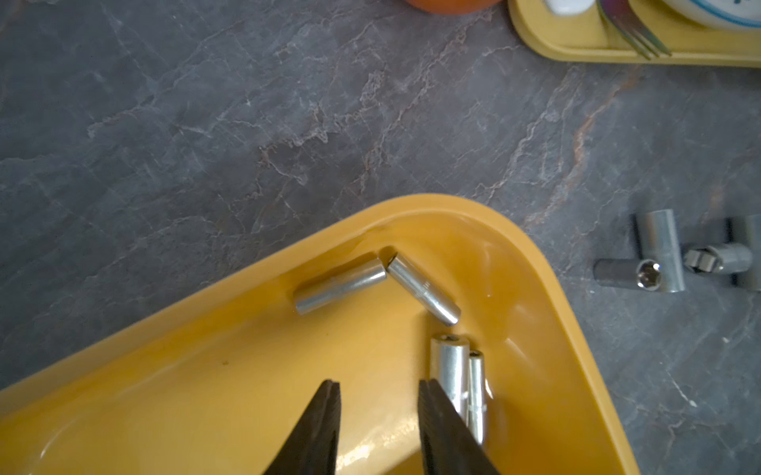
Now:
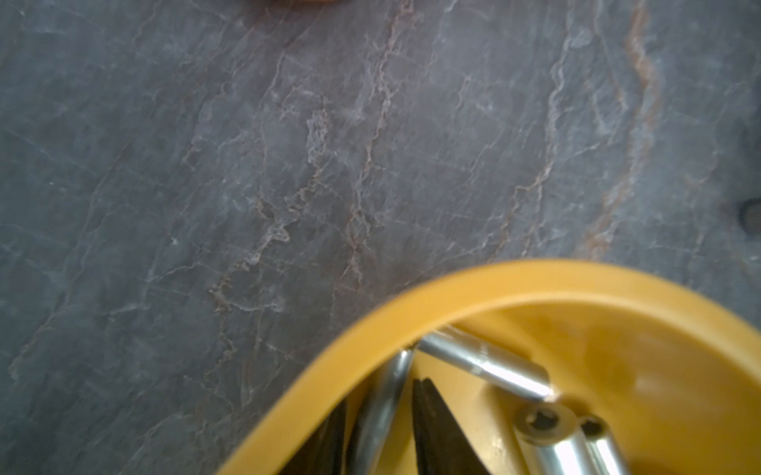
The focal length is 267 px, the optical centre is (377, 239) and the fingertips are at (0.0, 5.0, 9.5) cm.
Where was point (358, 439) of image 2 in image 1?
[322, 282]
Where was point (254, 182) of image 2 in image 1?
[319, 93]
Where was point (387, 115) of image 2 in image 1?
[421, 98]
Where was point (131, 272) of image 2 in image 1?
[209, 107]
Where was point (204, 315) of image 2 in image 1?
[249, 162]
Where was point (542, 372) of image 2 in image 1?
[457, 310]
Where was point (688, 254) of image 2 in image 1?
[558, 272]
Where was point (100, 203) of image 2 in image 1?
[205, 49]
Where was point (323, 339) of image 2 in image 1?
[323, 216]
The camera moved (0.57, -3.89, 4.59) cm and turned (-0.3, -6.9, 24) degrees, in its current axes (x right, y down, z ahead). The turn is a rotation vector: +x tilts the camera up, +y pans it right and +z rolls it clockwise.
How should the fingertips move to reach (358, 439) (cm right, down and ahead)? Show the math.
Same point in image 1: (322, 282)
Lens distortion: small
With the camera's turn undone = (322, 282) rotated by (0.3, 6.9, -24) degrees = (375, 292)
Shift in y = 292 − 439 = -147 px
Pixels from centre = 292 − 239 = 53 px
Depth = (focal length × move down − pixels from centre × move ahead) / shift = (267 × (-3.89) − 53 × 4.59) / (-147) = (-1038.63 − 243.27) / (-147) = -1281.9 / (-147) = 8.7 cm
Right of the camera ≈ -0.6 cm
Down from the camera ≈ 6.1 cm
Offset = (right, down, depth) − fingertips = (-0.6, 6.1, 8.7) − (0.0, 5.0, 9.5) = (-0.6, 1.1, -0.8) cm
If I closed now, would that point be between the fingertips? yes
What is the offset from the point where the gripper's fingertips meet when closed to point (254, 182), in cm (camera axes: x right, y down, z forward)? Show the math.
Same point in image 1: (319, 93)
Lens distortion: small, but non-square pixels can throw off triangulation
Estimated depth ≈ 10.5 cm
Right of the camera ≈ -4.9 cm
Down from the camera ≈ -2.1 cm
Offset = (right, down, depth) − fingertips = (-4.9, -2.1, 10.5) − (0.0, 5.0, 9.5) = (-4.9, -7.1, 1.0) cm
If I closed now, would that point be between the fingertips? no
